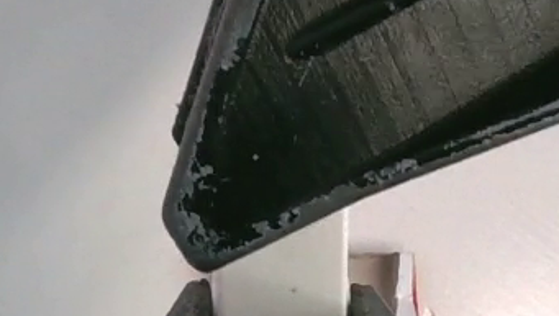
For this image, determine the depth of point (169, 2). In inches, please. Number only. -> 12.2
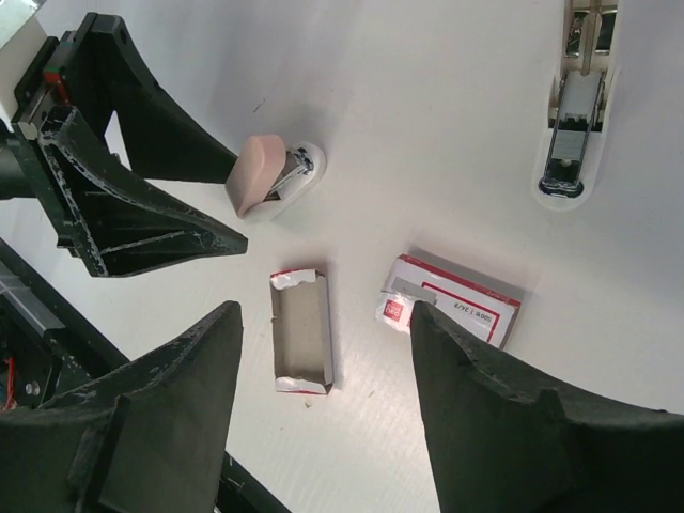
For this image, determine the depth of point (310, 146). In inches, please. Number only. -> 11.7
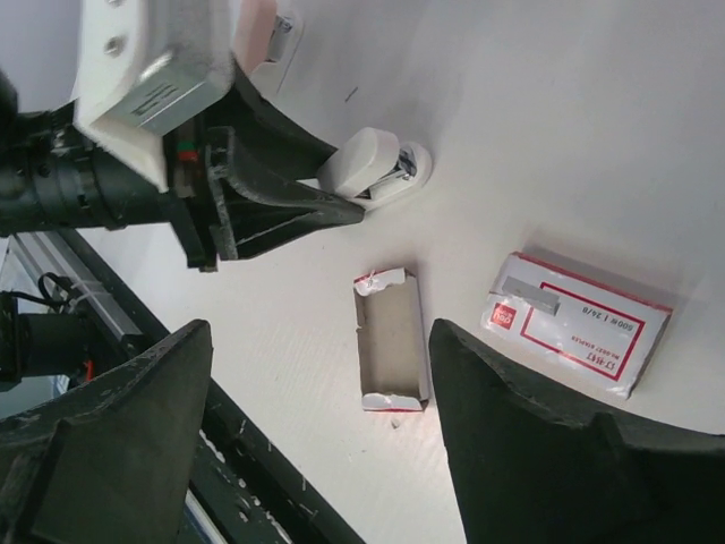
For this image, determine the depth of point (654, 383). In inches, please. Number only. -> 8.1
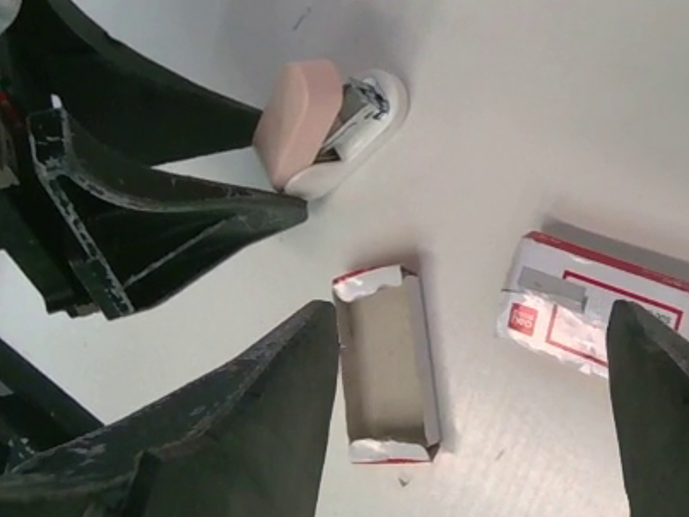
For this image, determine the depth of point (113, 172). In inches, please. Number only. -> 9.7
